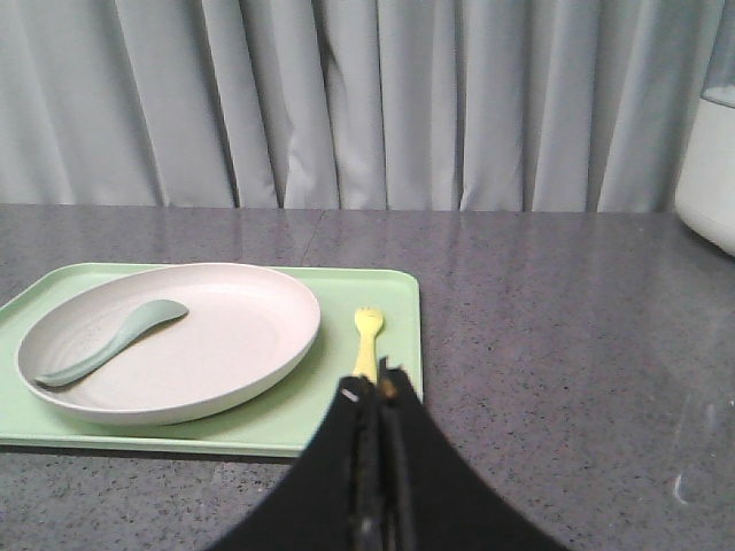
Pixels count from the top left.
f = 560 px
the spot at pixel (338, 460) depth (from camera) ... 8 centimetres
depth of the spot at pixel (315, 302) ... 48 centimetres
straight-line distance the spot at pixel (43, 215) to the spot at pixel (338, 460) ... 84 centimetres
the spot at pixel (43, 215) depth estimate ... 79 centimetres
